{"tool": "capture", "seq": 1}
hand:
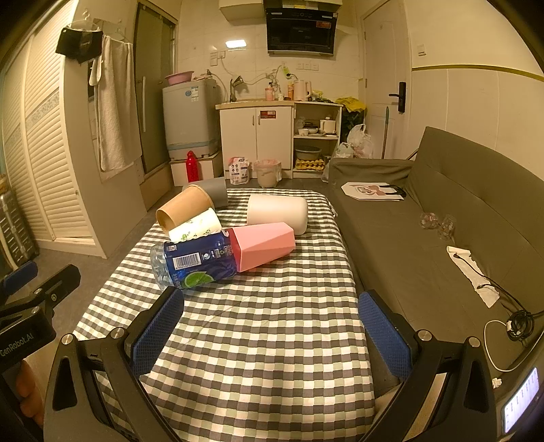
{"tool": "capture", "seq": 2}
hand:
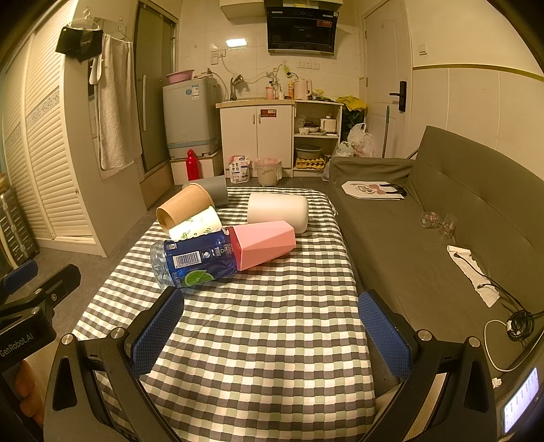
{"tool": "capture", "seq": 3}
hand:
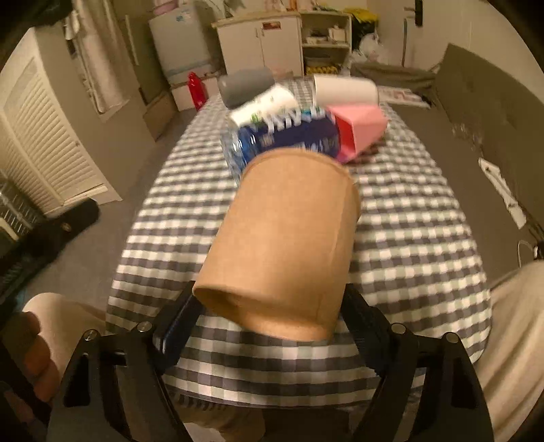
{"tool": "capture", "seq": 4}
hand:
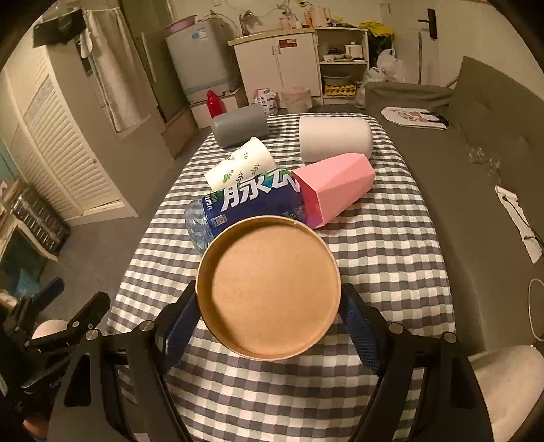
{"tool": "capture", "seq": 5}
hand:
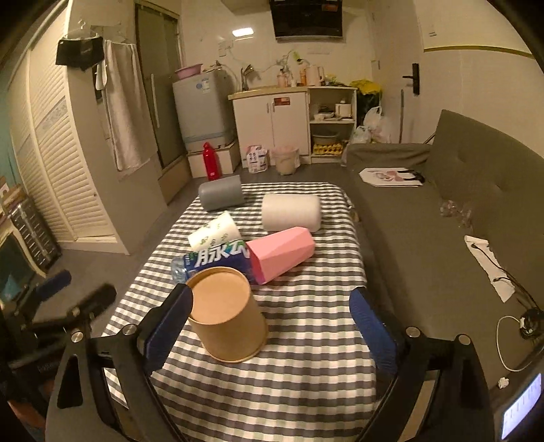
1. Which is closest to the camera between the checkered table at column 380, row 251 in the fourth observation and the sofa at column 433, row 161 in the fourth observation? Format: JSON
{"value": "checkered table"}
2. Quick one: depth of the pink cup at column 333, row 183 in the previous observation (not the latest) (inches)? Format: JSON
{"value_in": 7.4}
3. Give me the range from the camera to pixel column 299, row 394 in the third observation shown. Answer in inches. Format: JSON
{"value_in": 4.2}
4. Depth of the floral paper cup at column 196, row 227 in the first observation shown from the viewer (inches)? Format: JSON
{"value_in": 11.9}
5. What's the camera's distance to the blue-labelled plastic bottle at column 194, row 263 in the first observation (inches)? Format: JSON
{"value_in": 9.5}
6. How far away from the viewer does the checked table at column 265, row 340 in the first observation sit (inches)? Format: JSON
{"value_in": 8.1}
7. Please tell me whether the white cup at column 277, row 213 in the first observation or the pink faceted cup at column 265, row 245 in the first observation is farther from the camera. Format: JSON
{"value": "white cup"}
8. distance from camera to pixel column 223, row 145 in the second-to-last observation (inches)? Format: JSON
{"value_in": 14.7}
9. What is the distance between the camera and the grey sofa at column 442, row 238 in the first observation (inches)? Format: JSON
{"value_in": 26.6}
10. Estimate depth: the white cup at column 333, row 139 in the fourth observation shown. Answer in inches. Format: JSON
{"value_in": 9.8}
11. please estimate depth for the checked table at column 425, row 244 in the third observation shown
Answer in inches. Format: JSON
{"value_in": 6.1}
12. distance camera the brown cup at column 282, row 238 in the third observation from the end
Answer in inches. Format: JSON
{"value_in": 3.2}
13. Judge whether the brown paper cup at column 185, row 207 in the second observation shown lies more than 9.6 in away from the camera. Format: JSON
{"value": true}
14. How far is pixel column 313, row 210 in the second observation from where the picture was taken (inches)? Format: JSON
{"value_in": 17.9}
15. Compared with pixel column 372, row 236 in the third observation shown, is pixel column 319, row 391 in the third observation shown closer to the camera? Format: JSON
{"value": true}
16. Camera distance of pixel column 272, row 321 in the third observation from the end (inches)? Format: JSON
{"value_in": 3.9}
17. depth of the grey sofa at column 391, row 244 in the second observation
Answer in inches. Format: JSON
{"value_in": 26.2}
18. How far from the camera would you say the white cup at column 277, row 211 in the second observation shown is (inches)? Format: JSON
{"value_in": 13.5}
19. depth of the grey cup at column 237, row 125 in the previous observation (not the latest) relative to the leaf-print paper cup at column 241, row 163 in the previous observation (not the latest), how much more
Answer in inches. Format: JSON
{"value_in": 4.4}
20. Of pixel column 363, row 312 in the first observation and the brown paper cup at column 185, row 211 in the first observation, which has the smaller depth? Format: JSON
{"value": "pixel column 363, row 312 in the first observation"}
